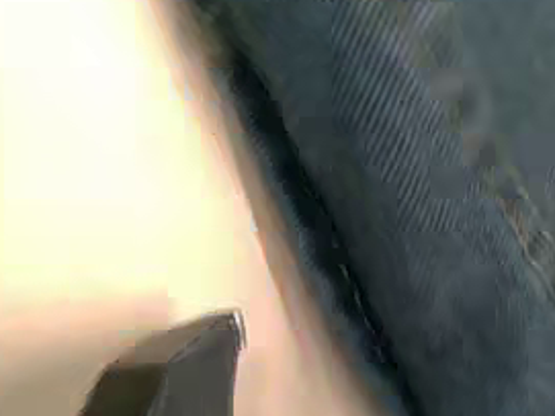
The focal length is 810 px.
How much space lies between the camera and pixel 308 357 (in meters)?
0.115

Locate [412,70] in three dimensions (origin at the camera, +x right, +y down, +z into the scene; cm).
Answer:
(1.9, -1.9, 11.5)

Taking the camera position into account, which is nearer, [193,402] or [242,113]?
[193,402]

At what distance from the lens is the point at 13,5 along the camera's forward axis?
109 mm

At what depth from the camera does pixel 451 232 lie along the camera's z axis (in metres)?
0.117

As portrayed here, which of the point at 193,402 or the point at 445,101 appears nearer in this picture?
the point at 193,402

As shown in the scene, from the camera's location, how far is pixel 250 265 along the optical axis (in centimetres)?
11.4

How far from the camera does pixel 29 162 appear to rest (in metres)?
0.106

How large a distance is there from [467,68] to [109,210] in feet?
0.186

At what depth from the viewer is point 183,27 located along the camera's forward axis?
11.6 cm

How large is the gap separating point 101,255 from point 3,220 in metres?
0.012

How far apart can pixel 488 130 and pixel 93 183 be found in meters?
0.059

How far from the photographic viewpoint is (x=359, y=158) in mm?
115

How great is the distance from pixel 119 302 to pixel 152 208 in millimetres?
13

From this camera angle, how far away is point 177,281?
0.361ft

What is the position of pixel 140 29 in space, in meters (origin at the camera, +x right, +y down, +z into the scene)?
(-0.018, -0.024, 0.114)

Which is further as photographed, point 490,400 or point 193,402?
point 490,400

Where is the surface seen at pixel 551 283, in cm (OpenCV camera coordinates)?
(4.4, 1.2, 12.4)

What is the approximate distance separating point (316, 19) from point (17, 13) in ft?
0.125

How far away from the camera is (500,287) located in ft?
0.391
